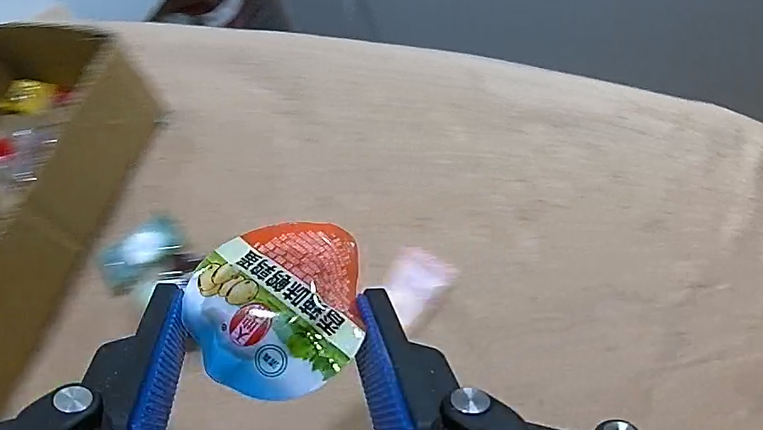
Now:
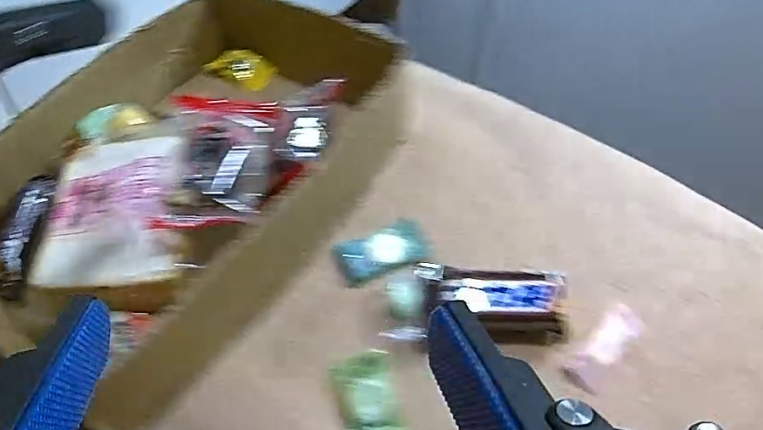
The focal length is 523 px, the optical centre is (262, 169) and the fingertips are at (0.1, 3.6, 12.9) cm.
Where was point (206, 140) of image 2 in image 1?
out of view
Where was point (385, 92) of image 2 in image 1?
[87, 92]
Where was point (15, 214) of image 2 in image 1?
out of view
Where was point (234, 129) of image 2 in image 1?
out of view
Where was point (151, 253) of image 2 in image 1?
out of view
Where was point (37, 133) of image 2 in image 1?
out of view
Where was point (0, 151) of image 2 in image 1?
out of view
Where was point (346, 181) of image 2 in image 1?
[87, 189]
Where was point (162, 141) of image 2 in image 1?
out of view
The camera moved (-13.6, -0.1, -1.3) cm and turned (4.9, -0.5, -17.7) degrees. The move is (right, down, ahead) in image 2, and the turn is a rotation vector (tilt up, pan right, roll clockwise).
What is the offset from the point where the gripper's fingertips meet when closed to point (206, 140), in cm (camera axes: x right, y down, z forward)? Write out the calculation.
In image 1: out of view, so can't triangulate
Depth by eye ≈ 25.3 cm
Right of the camera = (x - centre x) × depth / focal length = (206 - 262) × 25.3 / 523 = -2.7 cm
Down from the camera = (y - centre y) × depth / focal length = (140 - 169) × 25.3 / 523 = -1.4 cm
From the fingertips = (right, down, depth) - fingertips = (-2.7, -1.4, 25.3) - (0.1, 3.6, 12.9) = (-2.8, -5.0, 12.4) cm
Is that point where the fingertips would close? no
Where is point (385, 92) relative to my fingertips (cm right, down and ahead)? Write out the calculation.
In image 1: (87, 92)
Lens distortion: small
With the camera's turn undone = (87, 92) rotated by (-4.9, 0.5, 17.7) degrees = (119, 89)
Parallax in x = 119 - 385 = -266 px
Pixels from centre = 119 - 262 = -143 px
Depth = (focal length × move right - pixels from centre × move ahead) / parallax = (523 × (-13.6) - (-143) × (-1.3)) / (-266) = (-7112.8 - 185.9) / (-266) = -7298.7 / (-266) = 27.4 cm
Right of the camera ≈ 6.6 cm
Down from the camera ≈ -4.2 cm
From the fingertips = (right, down, depth) - fingertips = (6.6, -4.2, 27.4) - (0.1, 3.6, 12.9) = (6.5, -7.8, 14.5) cm
Is that point where the fingertips would close? no
